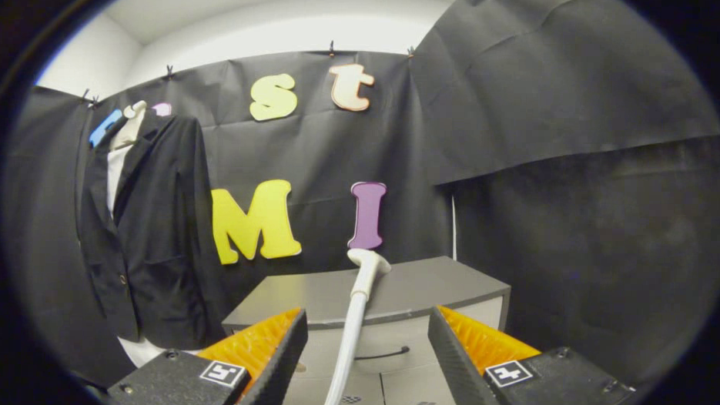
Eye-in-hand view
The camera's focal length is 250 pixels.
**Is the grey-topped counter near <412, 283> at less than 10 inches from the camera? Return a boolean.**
False

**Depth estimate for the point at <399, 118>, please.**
Maybe 40.3 inches.

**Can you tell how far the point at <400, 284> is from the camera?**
Roughly 20.0 inches.

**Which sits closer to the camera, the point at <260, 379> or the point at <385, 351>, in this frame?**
That would be the point at <260, 379>.

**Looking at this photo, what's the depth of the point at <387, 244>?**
40.8 inches, roughly.

